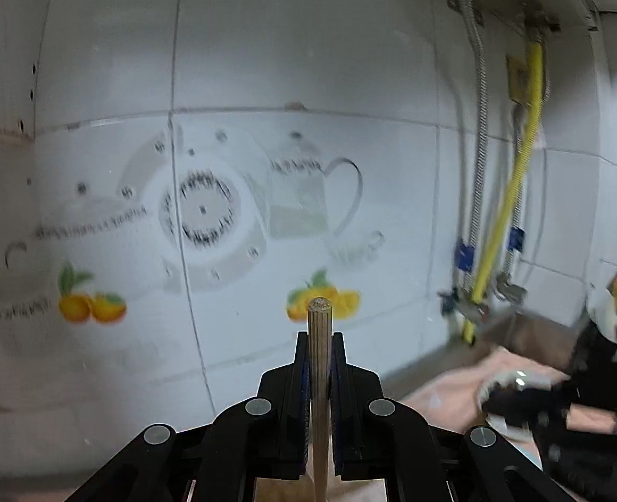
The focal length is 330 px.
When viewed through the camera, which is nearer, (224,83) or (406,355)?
(224,83)

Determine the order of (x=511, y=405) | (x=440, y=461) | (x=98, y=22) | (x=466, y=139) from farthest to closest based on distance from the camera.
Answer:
(x=466, y=139)
(x=98, y=22)
(x=511, y=405)
(x=440, y=461)

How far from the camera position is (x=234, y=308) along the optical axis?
12.36 inches

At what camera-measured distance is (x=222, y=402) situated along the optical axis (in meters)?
0.331

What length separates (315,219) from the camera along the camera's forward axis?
0.336m

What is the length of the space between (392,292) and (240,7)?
380mm

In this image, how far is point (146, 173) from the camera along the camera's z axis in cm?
24.3

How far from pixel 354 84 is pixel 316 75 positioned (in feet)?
0.157

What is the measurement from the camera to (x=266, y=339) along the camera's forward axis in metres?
0.342

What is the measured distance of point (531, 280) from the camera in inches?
23.27

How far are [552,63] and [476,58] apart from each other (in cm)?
31.5

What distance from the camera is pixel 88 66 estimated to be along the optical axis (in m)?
0.191

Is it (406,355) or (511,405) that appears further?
(406,355)

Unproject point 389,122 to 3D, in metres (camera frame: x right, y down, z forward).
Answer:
(0.093, -0.149, 0.353)

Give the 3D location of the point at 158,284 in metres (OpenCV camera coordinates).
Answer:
(-0.134, 0.029, 0.270)

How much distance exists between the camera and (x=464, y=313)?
1.516 feet

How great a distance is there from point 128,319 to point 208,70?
0.231m
